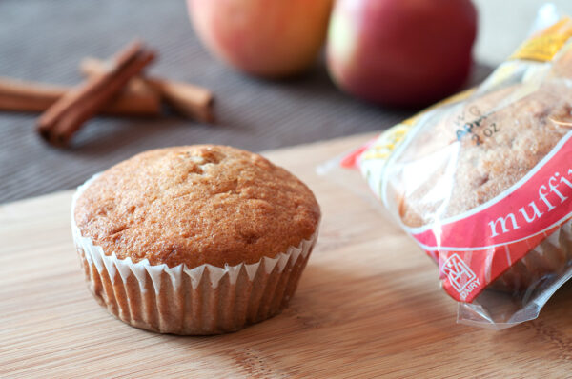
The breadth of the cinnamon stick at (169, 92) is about 1cm.
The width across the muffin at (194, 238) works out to 7cm.
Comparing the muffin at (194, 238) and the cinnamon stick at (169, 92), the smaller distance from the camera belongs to the muffin.
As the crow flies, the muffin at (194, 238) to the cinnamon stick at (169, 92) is 20cm.
